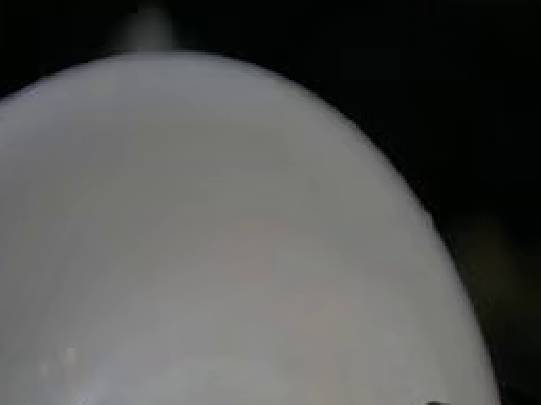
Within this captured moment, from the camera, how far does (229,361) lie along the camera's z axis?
0.470 feet

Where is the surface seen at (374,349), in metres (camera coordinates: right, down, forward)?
(0.014, 0.020, 0.118)

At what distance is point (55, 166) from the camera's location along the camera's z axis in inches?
5.90

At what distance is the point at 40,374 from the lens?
16.5 cm

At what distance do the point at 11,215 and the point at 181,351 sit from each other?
0.037 m

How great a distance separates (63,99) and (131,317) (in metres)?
0.039

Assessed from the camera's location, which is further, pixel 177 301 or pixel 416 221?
pixel 177 301

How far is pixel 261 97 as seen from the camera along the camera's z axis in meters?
0.123

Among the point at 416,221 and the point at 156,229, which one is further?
the point at 156,229

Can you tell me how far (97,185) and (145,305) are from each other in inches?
0.88

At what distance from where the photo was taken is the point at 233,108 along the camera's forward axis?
0.127 m

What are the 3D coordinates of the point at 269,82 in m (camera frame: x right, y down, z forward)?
(0.000, -0.016, 0.124)

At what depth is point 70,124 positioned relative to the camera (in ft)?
0.474

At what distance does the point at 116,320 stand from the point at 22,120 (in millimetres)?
37

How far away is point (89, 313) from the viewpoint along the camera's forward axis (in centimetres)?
16.0

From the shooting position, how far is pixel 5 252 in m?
0.160

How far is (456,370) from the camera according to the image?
3.55 inches

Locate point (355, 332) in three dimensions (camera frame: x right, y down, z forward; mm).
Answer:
(12, 19, 121)

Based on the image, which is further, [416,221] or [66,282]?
[66,282]

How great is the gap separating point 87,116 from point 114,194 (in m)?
0.014

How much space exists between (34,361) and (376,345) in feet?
0.248
